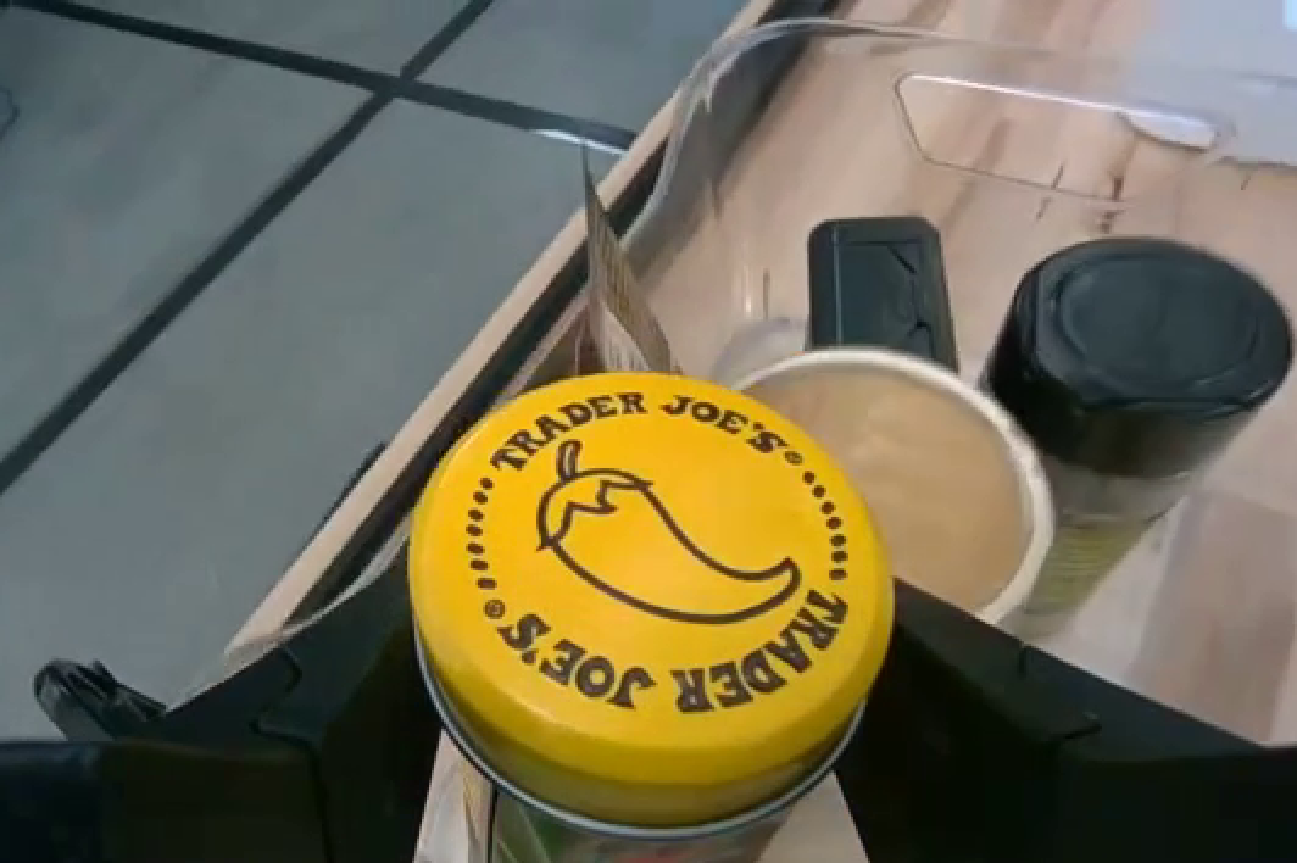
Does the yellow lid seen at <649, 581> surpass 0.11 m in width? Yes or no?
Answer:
No.
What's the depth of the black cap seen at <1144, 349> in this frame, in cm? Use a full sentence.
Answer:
Relative to the camera, the black cap seen at <1144, 349> sits at a depth of 13.9 cm.
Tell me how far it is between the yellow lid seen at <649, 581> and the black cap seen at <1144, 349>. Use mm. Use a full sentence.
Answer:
The distance separating the yellow lid seen at <649, 581> and the black cap seen at <1144, 349> is roughly 120 mm.
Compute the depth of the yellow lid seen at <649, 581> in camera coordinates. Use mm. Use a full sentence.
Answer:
Looking through the camera, the yellow lid seen at <649, 581> is about 72 mm away.
